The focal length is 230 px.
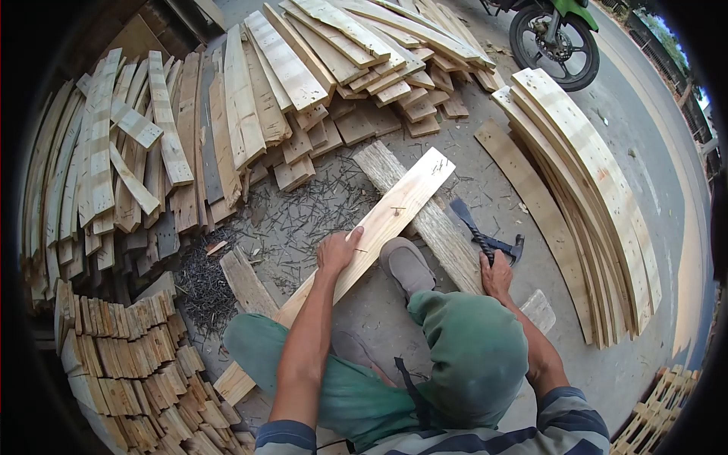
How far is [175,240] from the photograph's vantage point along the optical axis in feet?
1.952

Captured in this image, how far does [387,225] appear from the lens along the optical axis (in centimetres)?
57.1

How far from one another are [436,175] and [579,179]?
0.450 m

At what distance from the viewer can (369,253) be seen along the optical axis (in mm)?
559

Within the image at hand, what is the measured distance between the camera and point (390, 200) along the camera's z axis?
58.1 centimetres

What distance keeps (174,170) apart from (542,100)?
117.3cm

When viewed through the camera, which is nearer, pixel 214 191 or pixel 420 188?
pixel 420 188

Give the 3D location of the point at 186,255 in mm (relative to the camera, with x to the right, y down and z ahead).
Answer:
(-702, 103, 658)

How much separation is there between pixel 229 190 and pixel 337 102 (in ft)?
1.469

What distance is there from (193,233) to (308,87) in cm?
60.1

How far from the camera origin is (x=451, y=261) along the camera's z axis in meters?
0.573

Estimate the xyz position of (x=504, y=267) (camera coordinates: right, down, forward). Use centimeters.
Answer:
(32.3, 9.6, 51.0)

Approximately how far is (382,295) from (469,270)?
0.254 metres

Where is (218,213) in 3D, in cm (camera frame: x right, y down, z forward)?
(-52.4, -5.2, 65.8)

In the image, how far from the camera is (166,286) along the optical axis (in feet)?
1.788

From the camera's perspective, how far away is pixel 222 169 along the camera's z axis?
25.88 inches

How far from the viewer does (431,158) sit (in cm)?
60.1

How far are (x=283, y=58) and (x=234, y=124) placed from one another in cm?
28.0

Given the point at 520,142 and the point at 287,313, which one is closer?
the point at 287,313

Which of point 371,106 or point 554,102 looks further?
point 371,106

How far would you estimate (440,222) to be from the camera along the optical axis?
23.25 inches
